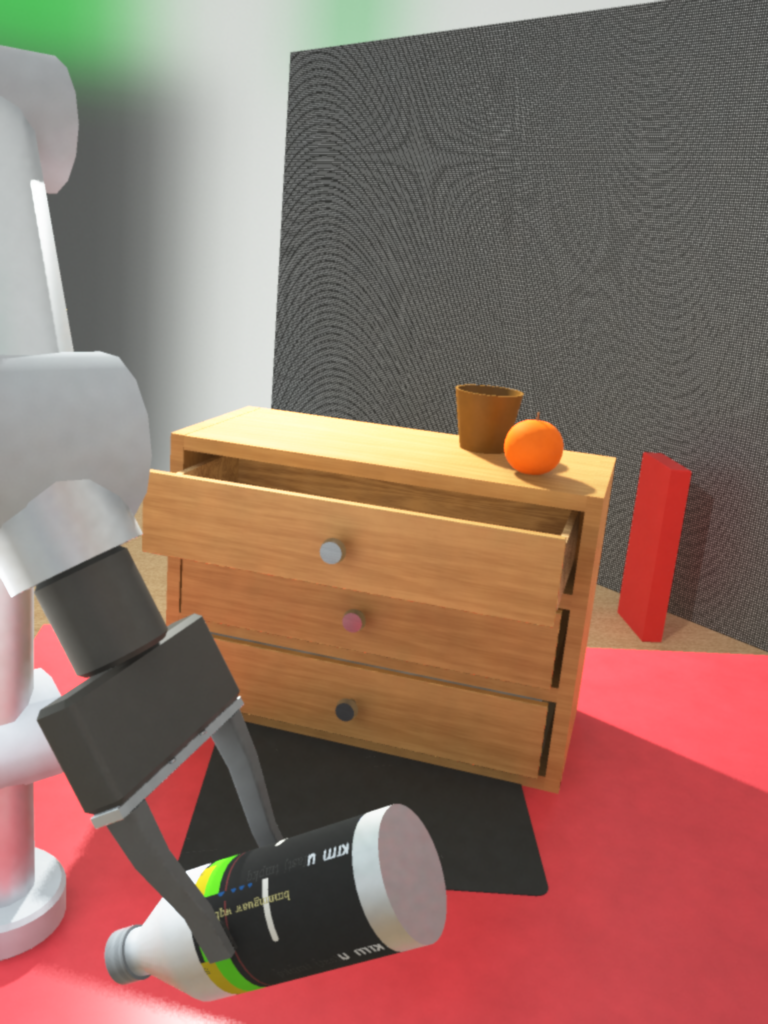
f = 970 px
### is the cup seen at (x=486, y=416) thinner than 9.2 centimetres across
yes

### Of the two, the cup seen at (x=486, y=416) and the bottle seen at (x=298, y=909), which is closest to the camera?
the bottle

